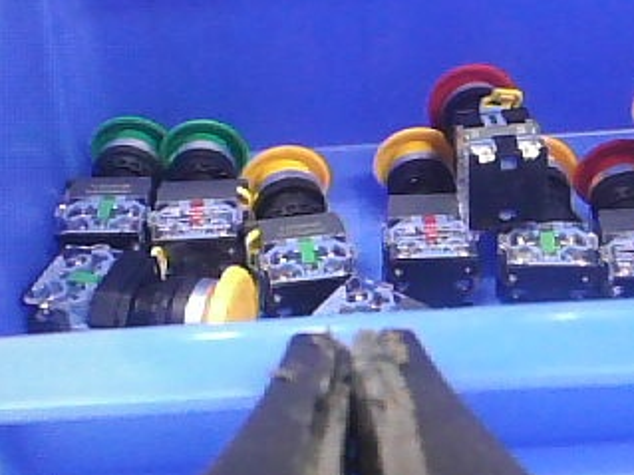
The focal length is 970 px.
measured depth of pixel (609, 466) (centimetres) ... 15
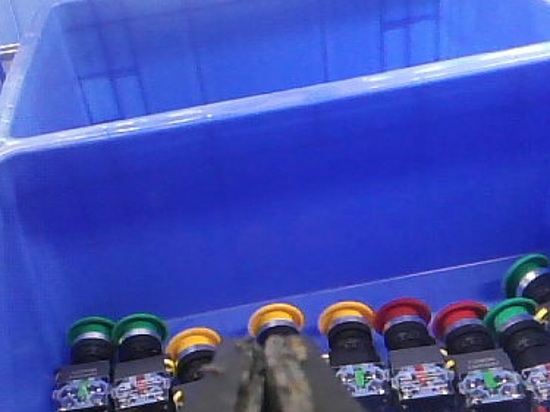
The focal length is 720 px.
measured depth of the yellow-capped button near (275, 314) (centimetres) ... 48
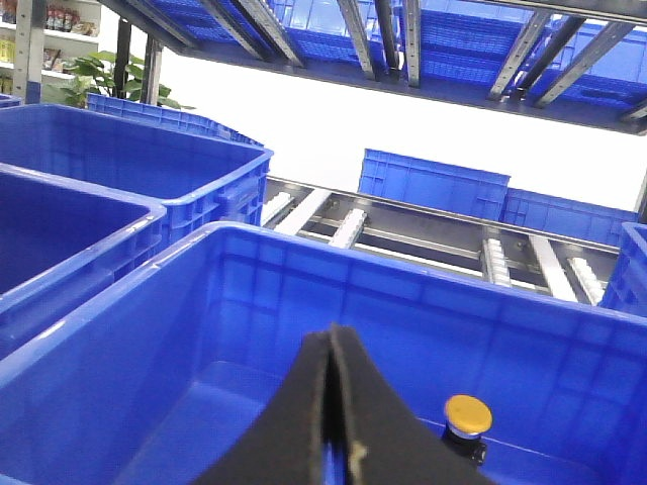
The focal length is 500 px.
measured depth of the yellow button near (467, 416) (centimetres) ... 41
